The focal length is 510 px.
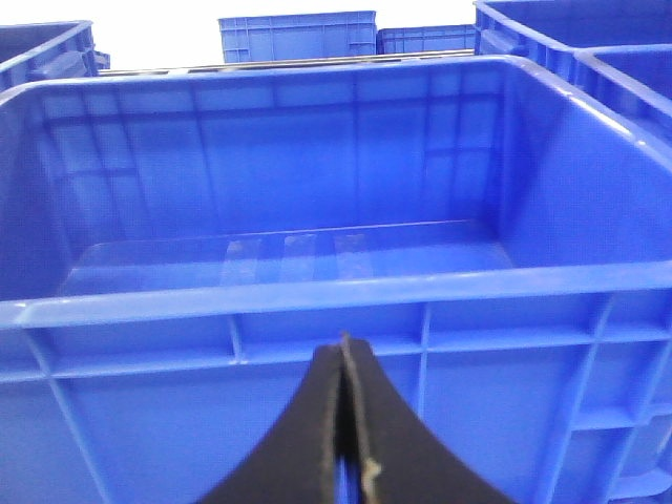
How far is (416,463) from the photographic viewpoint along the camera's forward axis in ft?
0.23

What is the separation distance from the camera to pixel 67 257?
454 mm

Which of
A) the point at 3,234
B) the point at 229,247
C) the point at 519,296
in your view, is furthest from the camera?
the point at 229,247

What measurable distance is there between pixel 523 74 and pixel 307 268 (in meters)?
0.23

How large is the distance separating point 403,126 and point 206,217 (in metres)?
0.20

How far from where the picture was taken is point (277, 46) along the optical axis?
103.9cm

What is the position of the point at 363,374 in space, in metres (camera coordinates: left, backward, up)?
(-0.004, -0.096, -0.025)

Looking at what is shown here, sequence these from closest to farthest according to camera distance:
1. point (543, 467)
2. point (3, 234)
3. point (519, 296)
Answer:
point (519, 296), point (543, 467), point (3, 234)

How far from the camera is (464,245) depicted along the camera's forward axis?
465 mm

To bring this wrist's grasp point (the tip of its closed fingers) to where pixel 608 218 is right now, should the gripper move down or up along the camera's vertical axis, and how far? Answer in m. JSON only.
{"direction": "up", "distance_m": 0.044}

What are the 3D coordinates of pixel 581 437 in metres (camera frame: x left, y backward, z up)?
(-0.098, -0.212, -0.080)

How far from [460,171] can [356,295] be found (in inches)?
13.07

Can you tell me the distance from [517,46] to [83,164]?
16.69 inches

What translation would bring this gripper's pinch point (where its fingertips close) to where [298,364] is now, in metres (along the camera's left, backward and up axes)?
(0.016, -0.067, -0.013)

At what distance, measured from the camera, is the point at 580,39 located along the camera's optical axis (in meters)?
0.72

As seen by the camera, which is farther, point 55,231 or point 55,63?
point 55,63

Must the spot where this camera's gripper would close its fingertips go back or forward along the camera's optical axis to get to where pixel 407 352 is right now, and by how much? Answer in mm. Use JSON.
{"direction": "forward", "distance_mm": 61}

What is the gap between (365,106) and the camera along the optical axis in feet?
1.42

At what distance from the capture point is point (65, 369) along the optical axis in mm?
177

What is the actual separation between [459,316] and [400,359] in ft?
0.09

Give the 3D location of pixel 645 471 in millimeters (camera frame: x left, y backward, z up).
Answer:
(-136, -232, -103)

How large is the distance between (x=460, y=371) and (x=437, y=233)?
29.9 cm

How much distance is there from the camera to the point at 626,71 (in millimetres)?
452

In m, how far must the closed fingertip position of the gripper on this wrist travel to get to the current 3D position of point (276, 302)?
0.05

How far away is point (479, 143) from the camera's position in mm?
457

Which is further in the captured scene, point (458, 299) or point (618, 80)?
point (618, 80)

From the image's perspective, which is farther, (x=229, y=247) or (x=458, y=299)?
(x=229, y=247)
